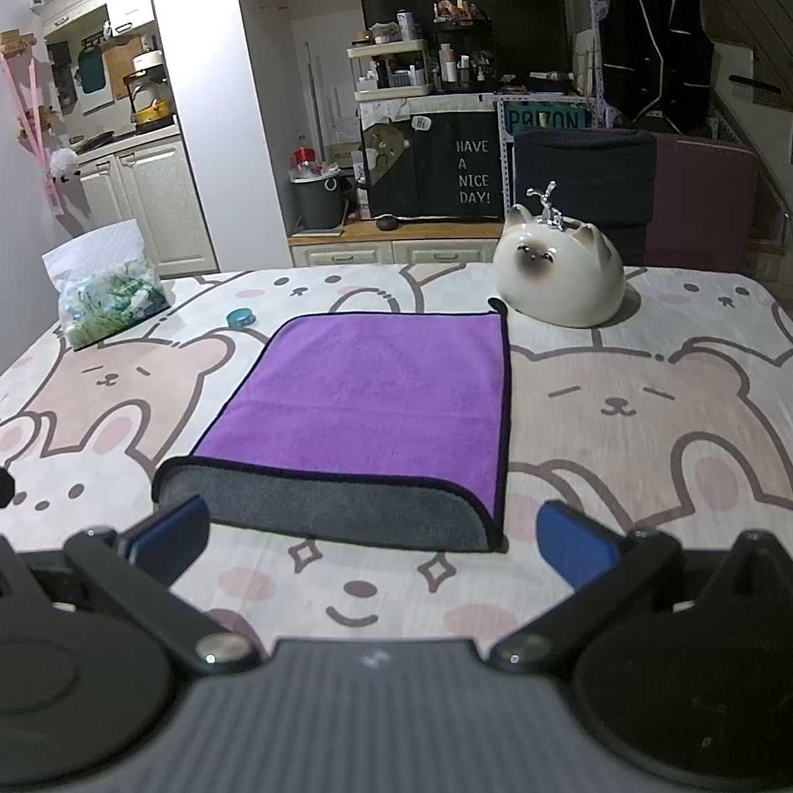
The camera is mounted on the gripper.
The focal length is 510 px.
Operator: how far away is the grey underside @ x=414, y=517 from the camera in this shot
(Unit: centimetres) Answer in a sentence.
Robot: That's 36.6 cm.
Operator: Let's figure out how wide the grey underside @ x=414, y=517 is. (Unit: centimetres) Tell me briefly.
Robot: About 4.8 cm.
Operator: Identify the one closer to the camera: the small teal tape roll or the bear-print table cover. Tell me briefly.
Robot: Looks like the bear-print table cover.
